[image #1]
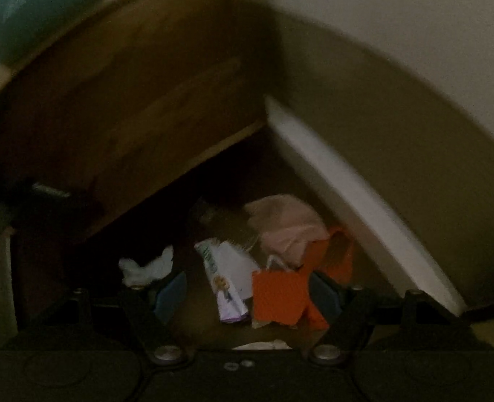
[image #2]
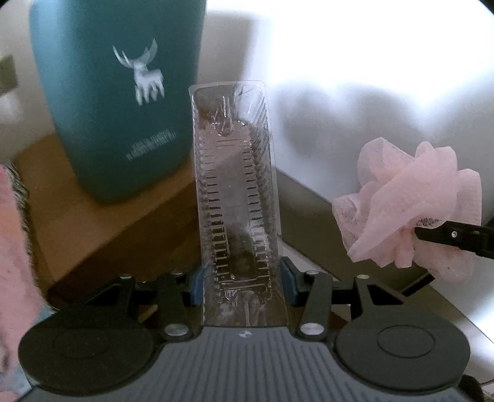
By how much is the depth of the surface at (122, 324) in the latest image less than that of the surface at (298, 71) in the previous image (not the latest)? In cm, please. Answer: 36
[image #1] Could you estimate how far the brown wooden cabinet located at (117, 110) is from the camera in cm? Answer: 37
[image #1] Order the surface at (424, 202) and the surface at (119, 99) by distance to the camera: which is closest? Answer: surface at (424, 202)
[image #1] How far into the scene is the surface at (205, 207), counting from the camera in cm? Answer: 59
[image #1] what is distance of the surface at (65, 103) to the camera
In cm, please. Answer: 31
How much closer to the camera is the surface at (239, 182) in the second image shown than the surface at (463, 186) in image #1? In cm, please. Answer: 8
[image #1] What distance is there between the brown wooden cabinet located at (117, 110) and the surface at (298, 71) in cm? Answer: 30
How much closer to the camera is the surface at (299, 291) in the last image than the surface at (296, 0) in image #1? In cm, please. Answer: 20
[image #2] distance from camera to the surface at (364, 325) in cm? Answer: 6
